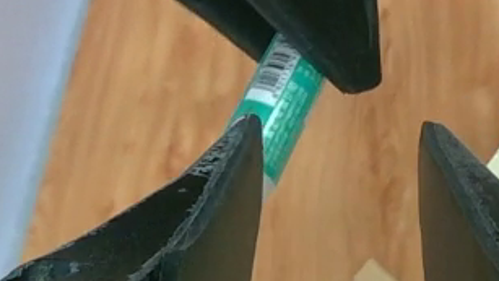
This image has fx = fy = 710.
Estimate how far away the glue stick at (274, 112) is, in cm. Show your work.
Physical size ≈ 1.8 cm
Opposite edges: (242, 97), (302, 126)
Size in pixels = √((302 - 242)² + (126 - 97)²) = 67 px
Distance = focal length × physical size / size in pixels = 710 × 1.8 / 67 = 19.1 cm
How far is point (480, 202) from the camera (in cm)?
10.0
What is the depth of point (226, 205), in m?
0.101
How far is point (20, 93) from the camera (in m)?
0.666
